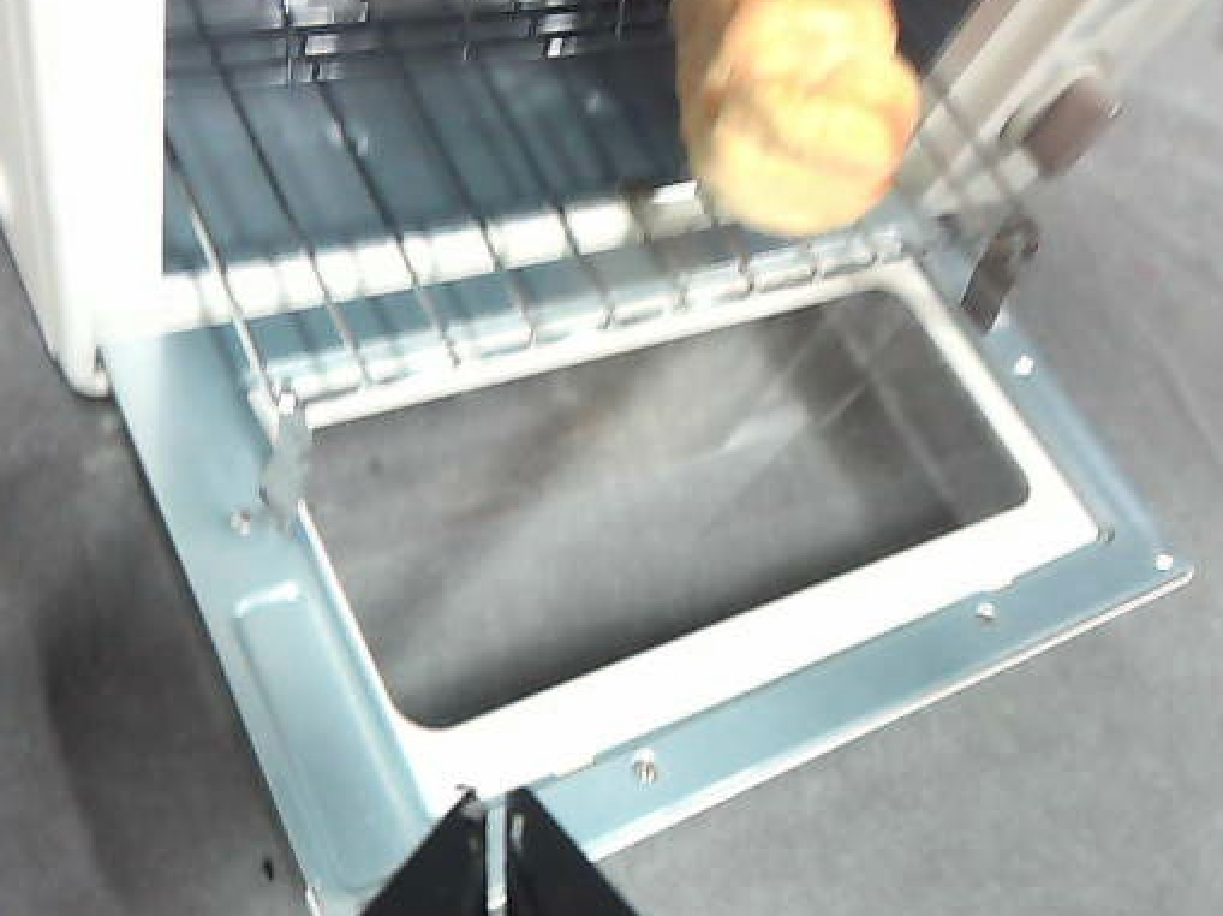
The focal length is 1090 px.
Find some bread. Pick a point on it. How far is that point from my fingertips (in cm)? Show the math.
Where the fingertips would meet: pixel (498, 781), depth ≈ 13.3 cm
Bread: pixel (798, 104), depth ≈ 29.5 cm
Ahead = object depth − fingertip depth = 29.5 − 13.3 = 16.2 cm
Right of the fingertips ≈ 8.1 cm
Down from the fingertips ≈ -15.0 cm
Straight-line distance = √(ahead² + right² + down²) = √(16.2² + 8.1² + (-15.0)²) = 23.5 cm
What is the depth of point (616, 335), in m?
0.356
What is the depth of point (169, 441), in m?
0.272
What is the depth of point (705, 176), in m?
0.321
